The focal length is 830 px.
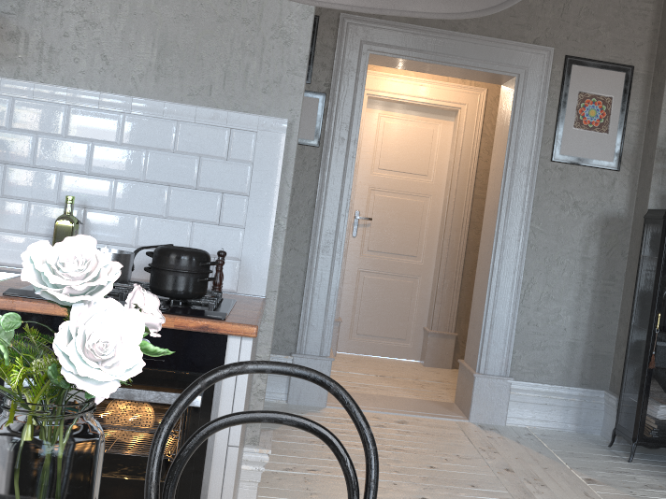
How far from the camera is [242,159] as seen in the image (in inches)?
121

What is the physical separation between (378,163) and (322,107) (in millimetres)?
2070

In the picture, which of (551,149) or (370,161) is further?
(370,161)

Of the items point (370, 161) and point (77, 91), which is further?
point (370, 161)

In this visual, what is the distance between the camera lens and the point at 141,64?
3067 millimetres

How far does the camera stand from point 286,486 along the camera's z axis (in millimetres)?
3607

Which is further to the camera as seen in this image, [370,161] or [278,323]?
[370,161]

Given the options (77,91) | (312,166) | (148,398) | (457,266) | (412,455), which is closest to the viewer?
(148,398)

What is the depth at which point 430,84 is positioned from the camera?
271 inches

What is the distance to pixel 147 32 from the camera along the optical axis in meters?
3.06

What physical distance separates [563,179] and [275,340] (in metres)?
2.07

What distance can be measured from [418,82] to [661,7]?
2.23 metres

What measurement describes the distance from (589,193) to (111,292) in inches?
140

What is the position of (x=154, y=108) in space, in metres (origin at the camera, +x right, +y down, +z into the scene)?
(-0.64, -0.51, 3.03)

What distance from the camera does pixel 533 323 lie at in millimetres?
5200

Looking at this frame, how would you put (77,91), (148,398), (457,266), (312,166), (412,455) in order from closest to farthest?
(148,398) < (77,91) < (412,455) < (312,166) < (457,266)

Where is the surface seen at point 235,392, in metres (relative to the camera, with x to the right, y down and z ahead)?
(-0.28, 0.41, 2.40)

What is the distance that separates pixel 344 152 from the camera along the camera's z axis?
5067mm

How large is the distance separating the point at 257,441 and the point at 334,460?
38.8 inches

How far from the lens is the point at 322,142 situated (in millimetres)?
5075

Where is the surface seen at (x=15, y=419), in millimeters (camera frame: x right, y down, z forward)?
(-349, 187, 946)

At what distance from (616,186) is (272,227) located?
294 cm

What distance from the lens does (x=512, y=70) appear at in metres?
5.10
